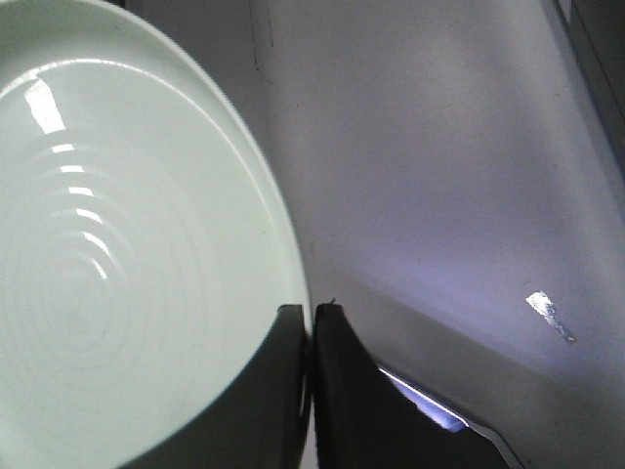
[request] Is the plate at pixel (127, 264) more in the foreground than pixel (250, 411)?
[reply] no
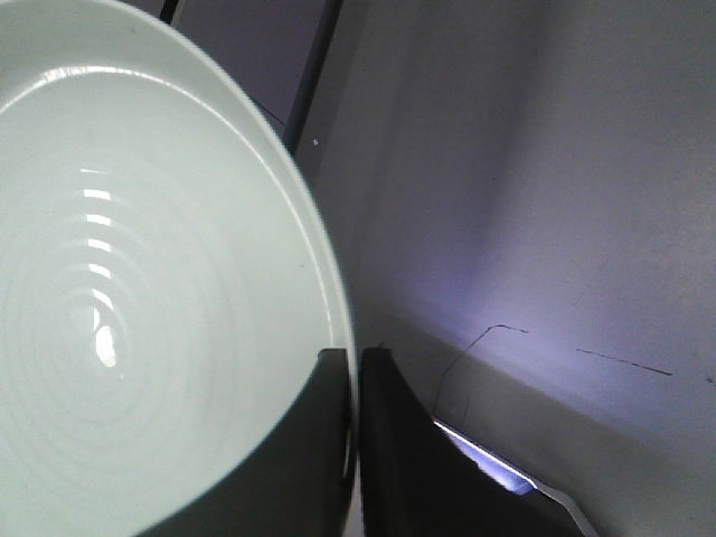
[request] Is pixel (629, 247) more in the foreground than the plate at pixel (123, 292)?
[reply] no
